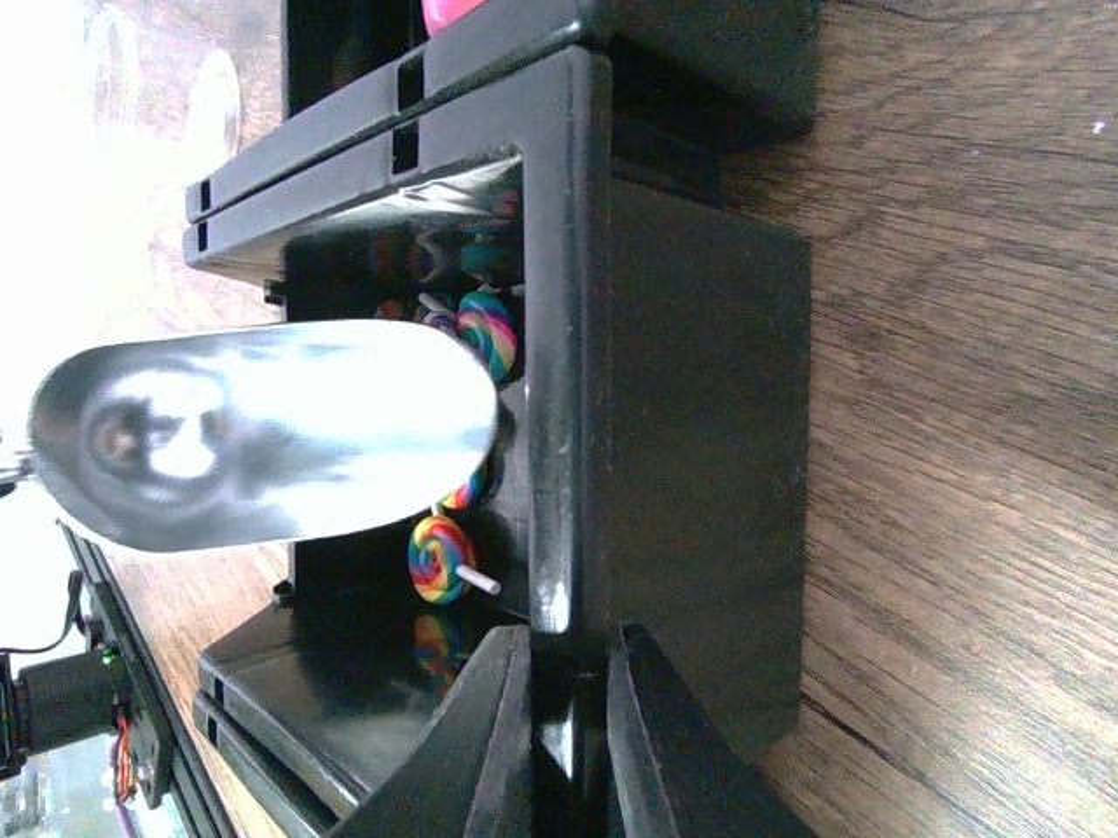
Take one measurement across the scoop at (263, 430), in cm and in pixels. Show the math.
Actual span ≈ 5.6 cm
Edge pixels: (253, 327), (274, 540)
Apparent span = √((274 − 253)² + (540 − 327)²) = 214 px
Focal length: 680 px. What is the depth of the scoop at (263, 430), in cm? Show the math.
Depth = focal length × actual span ÷ apparent span = 680 × 5.6 ÷ 214 = 17.8 cm
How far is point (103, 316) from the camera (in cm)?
55.0
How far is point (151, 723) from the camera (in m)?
0.46
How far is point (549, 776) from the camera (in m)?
0.08
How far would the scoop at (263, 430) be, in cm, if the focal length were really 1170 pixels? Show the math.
Depth = focal length × actual span ÷ apparent span = 1170 × 5.6 ÷ 214 = 30.6 cm
